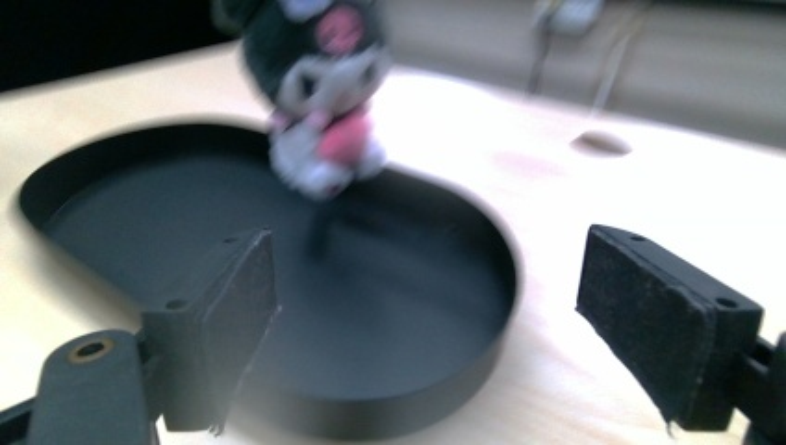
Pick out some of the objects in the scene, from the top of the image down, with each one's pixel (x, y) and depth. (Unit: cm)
- plush toy: [319, 63], 17.0 cm
- black oval tray: [395, 293], 20.8 cm

